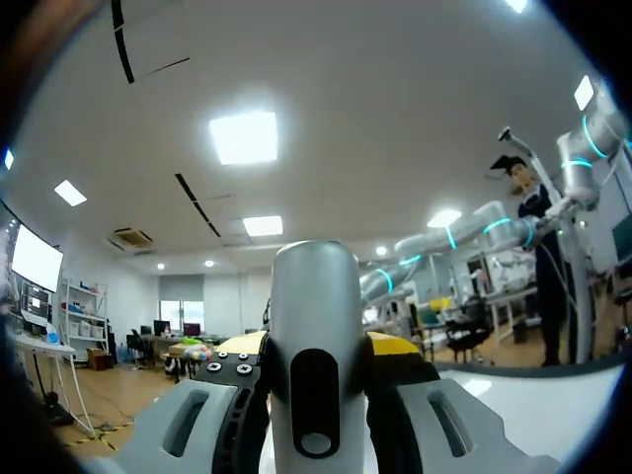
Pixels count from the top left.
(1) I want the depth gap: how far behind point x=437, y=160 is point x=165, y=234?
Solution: 0.73 metres.
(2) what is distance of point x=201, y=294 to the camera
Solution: 4.44 metres.
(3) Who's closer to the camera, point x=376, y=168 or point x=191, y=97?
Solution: Point x=191, y=97.
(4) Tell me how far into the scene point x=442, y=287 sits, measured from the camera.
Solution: 4.62 metres.
